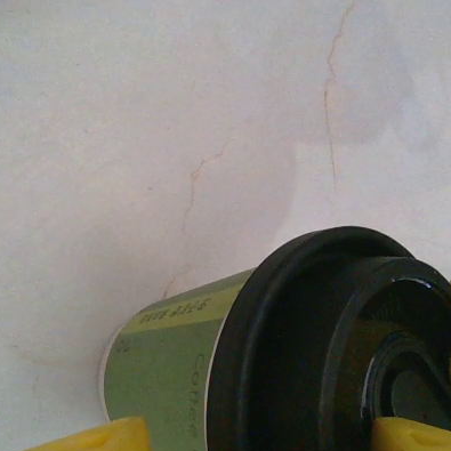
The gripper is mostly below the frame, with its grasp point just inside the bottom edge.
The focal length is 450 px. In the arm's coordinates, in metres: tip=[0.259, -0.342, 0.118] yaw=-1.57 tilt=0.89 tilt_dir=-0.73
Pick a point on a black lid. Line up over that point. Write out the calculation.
Black lid: pixel (341, 343)
Where the gripper would land: (258, 440)
Offset right in the image ~ 0.005 m
Offset up in the image ~ 0.020 m
Image right, in the arm's axes = (cos(yaw), sin(yaw)) = (cos(-1.57), sin(-1.57)) = (0.001, -1.000)
Image up, in the arm's axes = (-sin(yaw), cos(yaw)) = (1.000, 0.001)
Move = offset right * image right + offset up * image up = 0.005 * (0.001, -1.000) + 0.020 * (1.000, 0.001) = (0.020, -0.005) m
Target = tip + move = (0.259, -0.342) + (0.020, -0.005) = (0.279, -0.347) m
Distance to move = sqrt(0.020**2 + (-0.005)**2) = 0.021 m
Lined up before the move (within 0.02 m)? 0.021 >= 0.02, so no
